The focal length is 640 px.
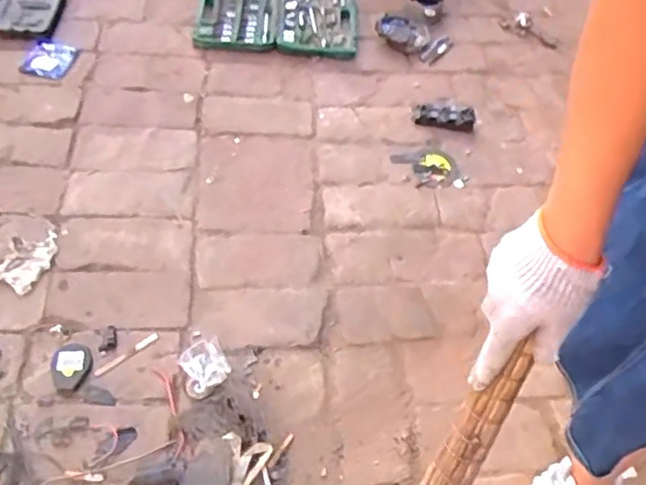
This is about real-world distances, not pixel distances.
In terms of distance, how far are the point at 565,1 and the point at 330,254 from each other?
105.2 centimetres

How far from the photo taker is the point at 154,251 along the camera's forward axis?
1162mm

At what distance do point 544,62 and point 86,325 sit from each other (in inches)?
46.67

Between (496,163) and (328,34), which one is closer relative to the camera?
(496,163)

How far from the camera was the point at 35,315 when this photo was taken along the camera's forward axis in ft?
3.52

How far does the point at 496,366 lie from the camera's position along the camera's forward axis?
22.07 inches

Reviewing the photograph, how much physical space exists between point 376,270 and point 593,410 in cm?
54.2

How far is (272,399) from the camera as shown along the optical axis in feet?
3.36

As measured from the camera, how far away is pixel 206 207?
1.23m

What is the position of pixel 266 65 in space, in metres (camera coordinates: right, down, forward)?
(-0.130, -0.403, 1.462)

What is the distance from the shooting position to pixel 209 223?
1.21m

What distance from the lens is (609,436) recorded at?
64.6 centimetres

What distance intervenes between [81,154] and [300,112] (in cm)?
45.3

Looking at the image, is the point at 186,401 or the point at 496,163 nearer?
the point at 186,401

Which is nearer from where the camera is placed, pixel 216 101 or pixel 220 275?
pixel 220 275

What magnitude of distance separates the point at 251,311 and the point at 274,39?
72.1 cm

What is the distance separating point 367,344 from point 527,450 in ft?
1.00

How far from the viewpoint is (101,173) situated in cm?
125.7

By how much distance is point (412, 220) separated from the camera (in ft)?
4.13

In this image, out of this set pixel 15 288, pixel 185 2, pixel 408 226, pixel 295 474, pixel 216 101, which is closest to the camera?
pixel 295 474

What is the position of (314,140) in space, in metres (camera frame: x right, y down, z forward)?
(-0.017, -0.214, 1.342)

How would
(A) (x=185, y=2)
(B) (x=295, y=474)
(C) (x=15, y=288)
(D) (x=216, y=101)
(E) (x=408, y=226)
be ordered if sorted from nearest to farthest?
1. (B) (x=295, y=474)
2. (C) (x=15, y=288)
3. (E) (x=408, y=226)
4. (D) (x=216, y=101)
5. (A) (x=185, y=2)

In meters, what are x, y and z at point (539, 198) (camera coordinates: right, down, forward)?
(0.445, -0.091, 1.308)
